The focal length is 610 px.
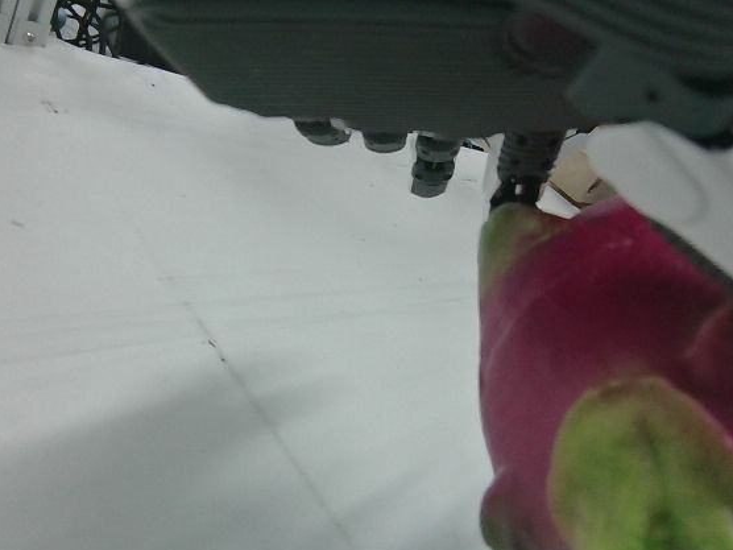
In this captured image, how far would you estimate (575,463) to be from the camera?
117 millimetres

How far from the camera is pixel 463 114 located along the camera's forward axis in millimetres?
98

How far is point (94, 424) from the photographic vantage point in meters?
0.31

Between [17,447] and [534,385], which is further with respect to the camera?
[17,447]

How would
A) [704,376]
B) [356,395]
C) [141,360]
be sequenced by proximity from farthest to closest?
1. [356,395]
2. [141,360]
3. [704,376]

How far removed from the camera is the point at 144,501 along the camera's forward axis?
28.8 cm

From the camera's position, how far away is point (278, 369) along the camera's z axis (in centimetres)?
41.2

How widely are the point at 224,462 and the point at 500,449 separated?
8.86 inches

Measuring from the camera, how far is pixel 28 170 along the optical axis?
43.2 centimetres

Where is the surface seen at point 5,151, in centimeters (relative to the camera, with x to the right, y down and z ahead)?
(-25.4, -8.7, 43.5)

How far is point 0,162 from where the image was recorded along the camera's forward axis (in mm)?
421

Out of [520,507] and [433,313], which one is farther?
[433,313]

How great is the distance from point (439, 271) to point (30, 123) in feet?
1.38

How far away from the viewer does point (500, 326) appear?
0.480 ft

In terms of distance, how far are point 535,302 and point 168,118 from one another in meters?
0.56

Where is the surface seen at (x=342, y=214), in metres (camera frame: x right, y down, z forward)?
(-0.026, -0.066, 0.665)

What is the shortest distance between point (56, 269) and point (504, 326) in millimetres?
319

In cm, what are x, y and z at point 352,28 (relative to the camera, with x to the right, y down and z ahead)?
(-0.2, -3.3, 8.1)

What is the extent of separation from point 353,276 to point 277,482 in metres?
0.26

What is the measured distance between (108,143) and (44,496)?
335mm

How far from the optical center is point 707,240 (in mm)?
86

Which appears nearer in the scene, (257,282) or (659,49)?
(659,49)

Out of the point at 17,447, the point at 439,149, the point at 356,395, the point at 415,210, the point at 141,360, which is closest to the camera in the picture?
the point at 439,149
